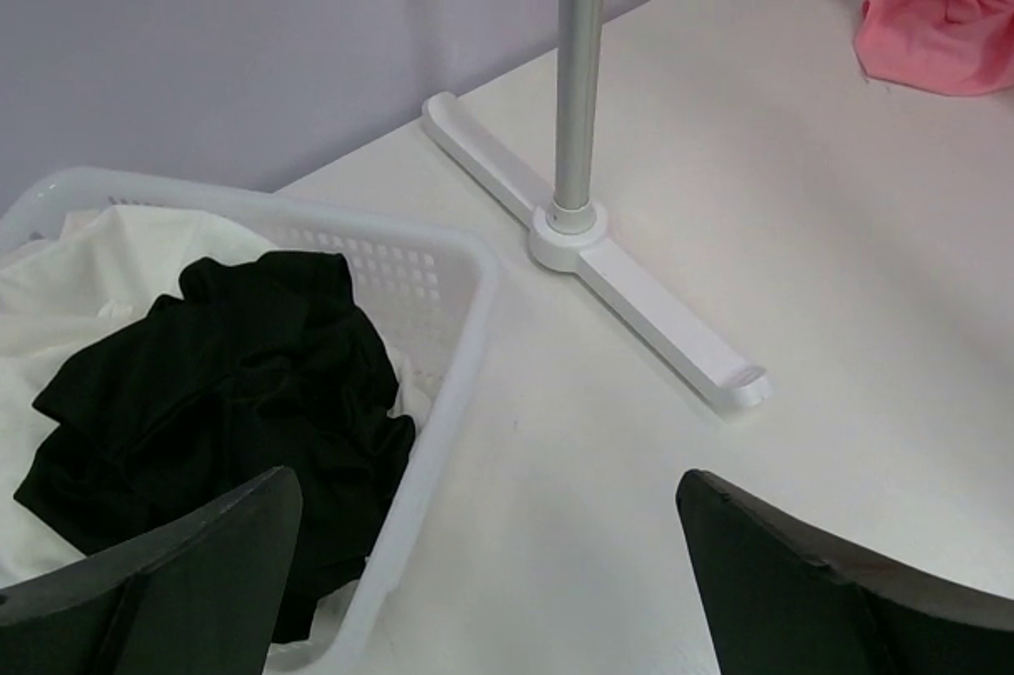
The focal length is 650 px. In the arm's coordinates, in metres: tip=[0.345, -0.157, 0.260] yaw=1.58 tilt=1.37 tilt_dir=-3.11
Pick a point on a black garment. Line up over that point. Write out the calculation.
Black garment: pixel (257, 374)
Going straight down, the gripper lands at: (553, 651)
Error right in the image ≈ -0.134 m
Error up in the image ≈ 0.110 m
Image right, in the arm's axes = (cos(yaw), sin(yaw)) = (cos(1.58), sin(1.58)) = (-0.009, 1.000)
Image up, in the arm's axes = (-sin(yaw), cos(yaw)) = (-1.000, -0.009)
Move = error right × image right + error up × image up = -0.134 × (-0.009, 1.000) + 0.110 × (-1.000, -0.009) = (-0.109, -0.135) m
New position = tip + move = (0.345, -0.157) + (-0.109, -0.135) = (0.236, -0.292) m
Distance to move = √((-0.109)² + (-0.135)²) = 0.174 m
Lined up already (within 0.02 m)? 0.174 ≥ 0.02, so no
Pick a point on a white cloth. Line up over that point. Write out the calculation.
White cloth: pixel (64, 295)
Going straight down, the gripper lands at: (553, 651)
Error right in the image ≈ -0.267 m
Error up in the image ≈ 0.176 m
Image right, in the arm's axes = (cos(yaw), sin(yaw)) = (cos(1.58), sin(1.58)) = (-0.009, 1.000)
Image up, in the arm's axes = (-sin(yaw), cos(yaw)) = (-1.000, -0.009)
Move = error right × image right + error up × image up = -0.267 × (-0.009, 1.000) + 0.176 × (-1.000, -0.009) = (-0.174, -0.269) m
New position = tip + move = (0.345, -0.157) + (-0.174, -0.269) = (0.171, -0.426) m
Distance to move = √((-0.174)² + (-0.269)²) = 0.320 m
Lined up already (within 0.02 m)? 0.320 ≥ 0.02, so no
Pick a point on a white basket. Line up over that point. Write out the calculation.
White basket: pixel (424, 279)
Going straight down, the gripper lands at: (553, 651)
Error right in the image ≈ -0.069 m
Error up in the image ≈ 0.208 m
Image right, in the arm's axes = (cos(yaw), sin(yaw)) = (cos(1.58), sin(1.58)) = (-0.009, 1.000)
Image up, in the arm's axes = (-sin(yaw), cos(yaw)) = (-1.000, -0.009)
Move = error right × image right + error up × image up = -0.069 × (-0.009, 1.000) + 0.208 × (-1.000, -0.009) = (-0.207, -0.071) m
New position = tip + move = (0.345, -0.157) + (-0.207, -0.071) = (0.138, -0.228) m
Distance to move = √((-0.207)² + (-0.071)²) = 0.219 m
Lined up already (within 0.02 m)? 0.219 ≥ 0.02, so no
